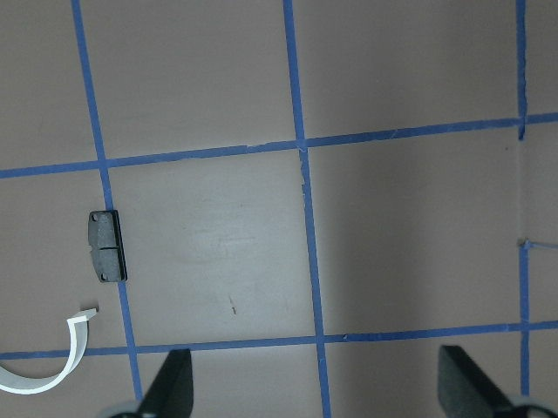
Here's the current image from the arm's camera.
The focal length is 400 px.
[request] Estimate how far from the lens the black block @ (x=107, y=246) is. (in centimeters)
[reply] Its depth is about 49.0cm.
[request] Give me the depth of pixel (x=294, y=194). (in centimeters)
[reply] 47.1cm.
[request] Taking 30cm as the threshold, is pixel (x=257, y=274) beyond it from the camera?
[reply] yes
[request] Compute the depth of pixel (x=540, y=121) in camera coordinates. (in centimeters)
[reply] Depth: 43.7cm.
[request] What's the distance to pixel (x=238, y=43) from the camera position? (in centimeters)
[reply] That's 45.1cm.
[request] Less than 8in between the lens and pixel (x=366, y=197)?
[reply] no
